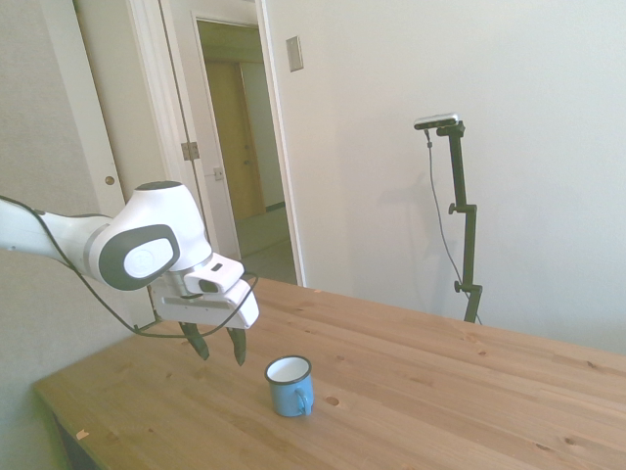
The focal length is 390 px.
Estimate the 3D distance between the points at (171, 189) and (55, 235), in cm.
17.4
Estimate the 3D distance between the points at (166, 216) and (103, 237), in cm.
8.7
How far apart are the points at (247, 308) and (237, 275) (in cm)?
5.7
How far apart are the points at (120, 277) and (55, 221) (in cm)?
14.0
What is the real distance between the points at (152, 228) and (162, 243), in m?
0.03
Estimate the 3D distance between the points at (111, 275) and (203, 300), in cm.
17.1
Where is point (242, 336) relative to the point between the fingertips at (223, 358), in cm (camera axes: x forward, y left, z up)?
-3.9, -4.2, 5.2
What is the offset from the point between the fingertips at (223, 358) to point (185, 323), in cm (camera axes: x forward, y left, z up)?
-2.5, 6.3, 7.2
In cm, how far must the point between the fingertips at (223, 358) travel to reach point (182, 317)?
11.5
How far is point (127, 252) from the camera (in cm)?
51.0
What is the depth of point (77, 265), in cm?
56.3
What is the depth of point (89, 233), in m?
0.55
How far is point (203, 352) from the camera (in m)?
0.74
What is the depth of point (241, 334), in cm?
68.7
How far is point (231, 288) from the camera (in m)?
0.62
